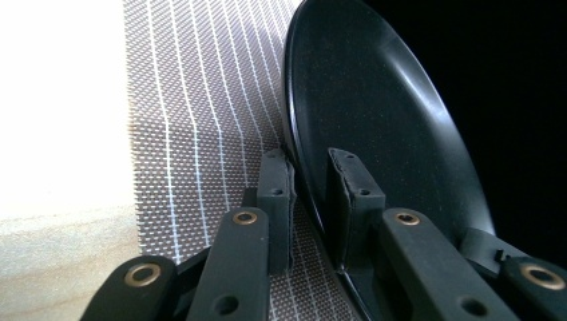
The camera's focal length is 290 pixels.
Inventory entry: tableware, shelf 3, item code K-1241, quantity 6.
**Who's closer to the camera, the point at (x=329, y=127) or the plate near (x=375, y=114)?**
point at (x=329, y=127)

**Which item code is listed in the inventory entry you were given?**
Item code K-1241

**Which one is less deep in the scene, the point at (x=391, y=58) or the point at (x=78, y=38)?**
point at (x=78, y=38)

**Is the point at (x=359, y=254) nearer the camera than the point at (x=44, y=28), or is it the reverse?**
point at (x=359, y=254)

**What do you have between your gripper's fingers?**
The rim of a black plate is between the fingers.

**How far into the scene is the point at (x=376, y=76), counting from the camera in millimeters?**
216

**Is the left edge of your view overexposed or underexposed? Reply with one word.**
Overexposed

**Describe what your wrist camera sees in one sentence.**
A dark gripper is at the rim of a tilted, shiny black plate, beside a grey woven mat with pale stripes on a light wooden surface.

